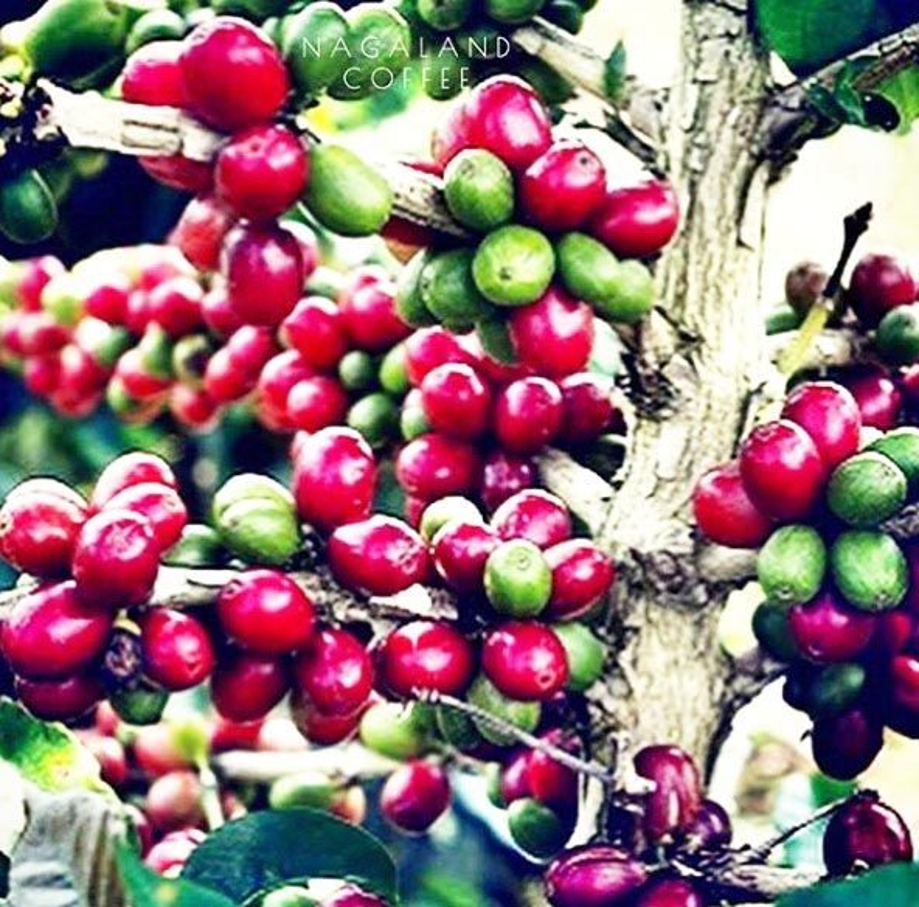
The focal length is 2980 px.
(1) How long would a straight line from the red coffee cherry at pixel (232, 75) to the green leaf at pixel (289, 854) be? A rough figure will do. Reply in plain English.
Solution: approx 11 centimeters
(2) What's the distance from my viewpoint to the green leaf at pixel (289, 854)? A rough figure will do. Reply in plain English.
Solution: Maybe 41 centimeters.
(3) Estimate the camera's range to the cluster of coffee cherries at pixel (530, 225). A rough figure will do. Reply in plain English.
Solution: Close to 42 centimeters.
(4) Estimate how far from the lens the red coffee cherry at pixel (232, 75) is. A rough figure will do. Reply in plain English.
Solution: Around 40 centimeters.
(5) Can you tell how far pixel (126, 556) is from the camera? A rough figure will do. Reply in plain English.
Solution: Looks like 40 centimeters.
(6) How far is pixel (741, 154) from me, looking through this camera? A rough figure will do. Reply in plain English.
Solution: It's roughly 45 centimeters from the lens.
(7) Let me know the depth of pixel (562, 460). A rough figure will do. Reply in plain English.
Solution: The depth is 47 centimeters.
